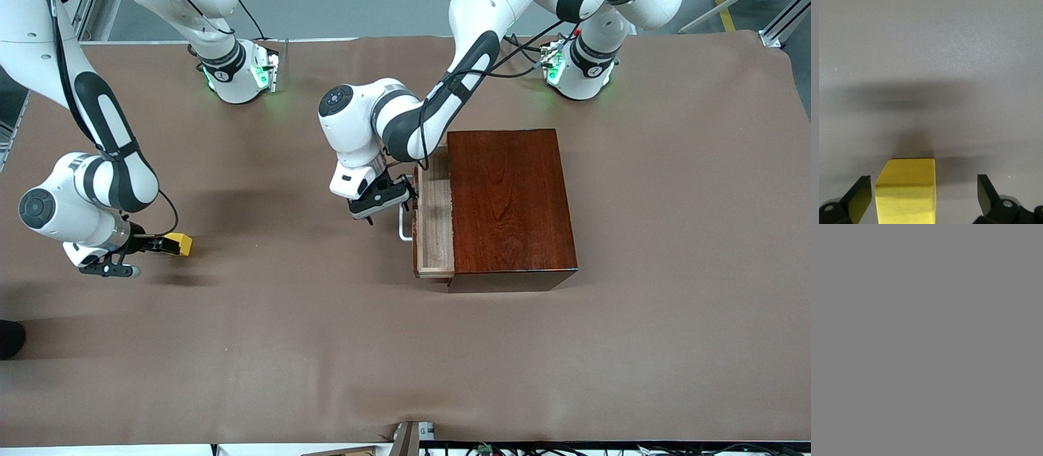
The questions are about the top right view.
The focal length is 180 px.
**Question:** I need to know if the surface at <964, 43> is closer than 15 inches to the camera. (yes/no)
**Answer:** yes

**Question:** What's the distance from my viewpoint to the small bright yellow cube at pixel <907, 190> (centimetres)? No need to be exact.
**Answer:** 15 centimetres

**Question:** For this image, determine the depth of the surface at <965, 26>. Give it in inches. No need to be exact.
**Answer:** 6 inches

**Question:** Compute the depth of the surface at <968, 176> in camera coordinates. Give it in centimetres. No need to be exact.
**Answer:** 19 centimetres

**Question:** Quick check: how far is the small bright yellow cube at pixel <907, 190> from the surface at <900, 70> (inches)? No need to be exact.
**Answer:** 4 inches

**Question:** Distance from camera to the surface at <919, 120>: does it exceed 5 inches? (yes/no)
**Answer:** yes

